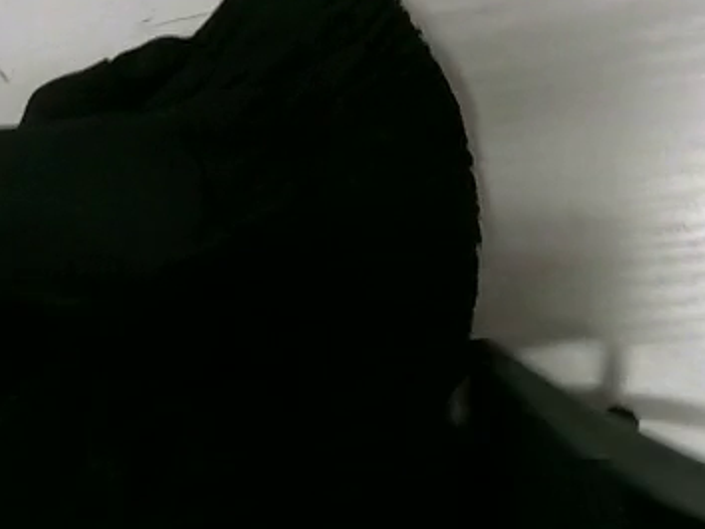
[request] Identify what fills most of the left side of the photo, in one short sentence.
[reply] It looks like a piece of black fabric.
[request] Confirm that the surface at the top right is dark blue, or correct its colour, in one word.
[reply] White
[request] How far does the camera sit from the point @ <259, 134>, in centimetres?
[reply] 13.4 centimeters.
[request] Compute the depth of the spot at <650, 476> in camera coordinates. Give it in centimetres.
[reply] The camera is 8.5 centimeters from the spot at <650, 476>.
[request] Report the point-to-point distance between the point @ <259, 134> and the spot at <650, 476>. Give it in centimetres.
[reply] Somewhere around 8.1 centimeters.
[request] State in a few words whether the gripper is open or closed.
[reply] Can't tell from this view
